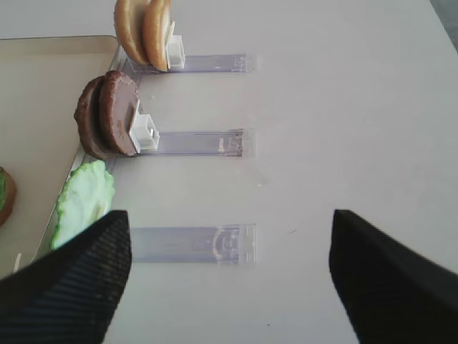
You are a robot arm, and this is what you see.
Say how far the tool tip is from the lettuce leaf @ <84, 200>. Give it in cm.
19.9 centimeters
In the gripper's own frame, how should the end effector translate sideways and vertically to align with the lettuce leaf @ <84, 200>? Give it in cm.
11.6 centimeters to the left; 6.6 centimeters down
